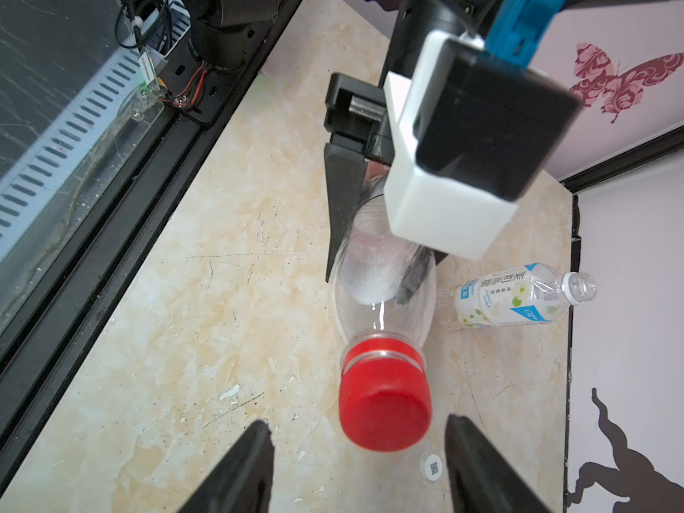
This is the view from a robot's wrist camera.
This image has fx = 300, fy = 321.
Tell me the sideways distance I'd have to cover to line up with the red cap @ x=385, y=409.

0.3 inches to the right

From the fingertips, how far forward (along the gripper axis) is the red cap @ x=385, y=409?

0.3 inches

